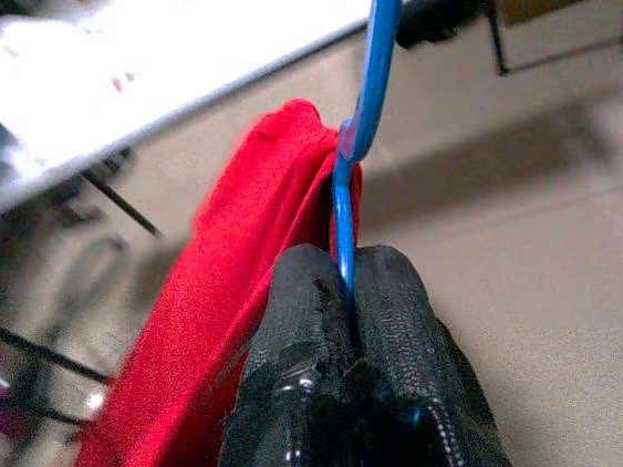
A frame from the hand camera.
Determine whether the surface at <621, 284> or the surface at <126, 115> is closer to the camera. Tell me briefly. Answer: Looks like the surface at <126, 115>.
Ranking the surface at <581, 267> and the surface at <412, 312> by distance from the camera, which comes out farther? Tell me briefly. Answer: The surface at <581, 267>, I'd say.
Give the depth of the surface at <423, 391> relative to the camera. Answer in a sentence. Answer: The depth is 2.2 inches.
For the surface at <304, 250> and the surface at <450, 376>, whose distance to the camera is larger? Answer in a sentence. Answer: The surface at <304, 250> is more distant.
